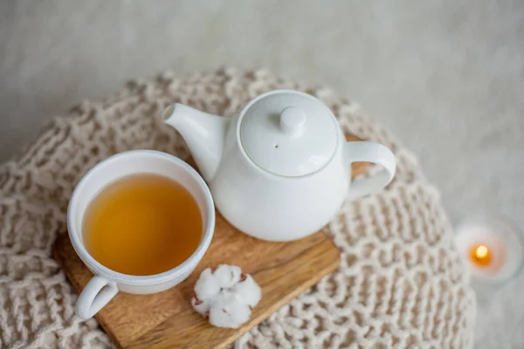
1. Need the white teapot at (278, 163)'s length.
It's about 16.7 cm long.
2. Hey, how wide's the cotton boll pod at (225, 296)?
I'd put it at 4.8 cm.
3. What gripper opening do I need for the teapot lid at (288, 133)?
6.9 cm wide.
4. In the real world, how wide is the amber tea in cup at (142, 224)?
Maybe 9.0 cm.
5. Where along the depth axis is the white ceramic mug at (118, 279), counting from the camera?
57.9 cm or so.
6. Say the depth of the teapot lid at (288, 133).
Depth: 58.9 cm.
7. is the white ceramic mug at (118, 279) thinner than 4.4 cm across
No.
8. How far from the camera would you say the cotton boll pod at (225, 296) is?
Approximately 62.7 cm.
